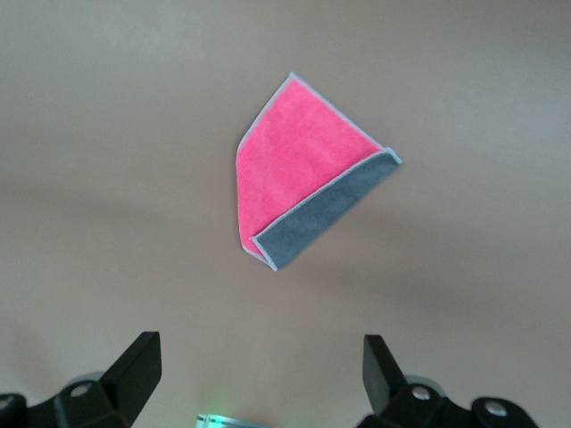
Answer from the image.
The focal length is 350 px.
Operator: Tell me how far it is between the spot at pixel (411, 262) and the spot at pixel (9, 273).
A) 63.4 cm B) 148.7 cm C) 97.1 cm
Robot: A
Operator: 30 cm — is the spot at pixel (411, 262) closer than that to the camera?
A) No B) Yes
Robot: A
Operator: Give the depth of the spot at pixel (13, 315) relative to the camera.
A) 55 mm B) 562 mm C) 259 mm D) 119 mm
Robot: B
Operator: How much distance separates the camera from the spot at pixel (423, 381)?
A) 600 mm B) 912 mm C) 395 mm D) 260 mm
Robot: A
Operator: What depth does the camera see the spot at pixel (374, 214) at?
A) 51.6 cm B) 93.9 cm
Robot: A
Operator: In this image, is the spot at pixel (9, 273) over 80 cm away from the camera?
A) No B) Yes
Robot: A
